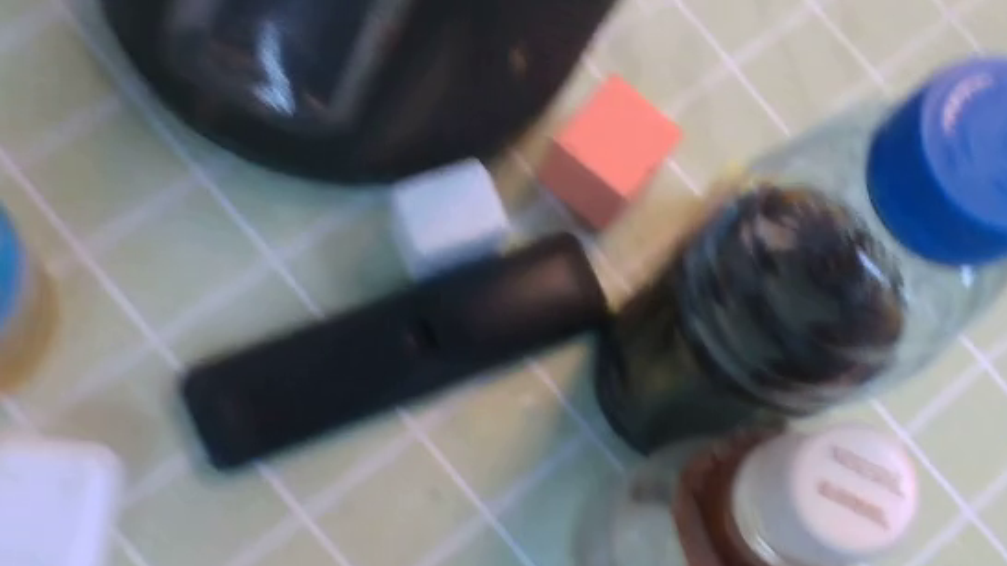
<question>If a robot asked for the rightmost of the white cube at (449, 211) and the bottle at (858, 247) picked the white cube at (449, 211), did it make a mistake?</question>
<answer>yes</answer>
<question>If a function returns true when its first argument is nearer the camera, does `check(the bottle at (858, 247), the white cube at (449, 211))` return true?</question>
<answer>yes</answer>
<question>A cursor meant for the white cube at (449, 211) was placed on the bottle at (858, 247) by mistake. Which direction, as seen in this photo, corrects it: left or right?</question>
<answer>left</answer>
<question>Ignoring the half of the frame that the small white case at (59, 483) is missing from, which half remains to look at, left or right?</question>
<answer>left</answer>
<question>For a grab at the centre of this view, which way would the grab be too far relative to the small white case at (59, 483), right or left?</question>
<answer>right</answer>
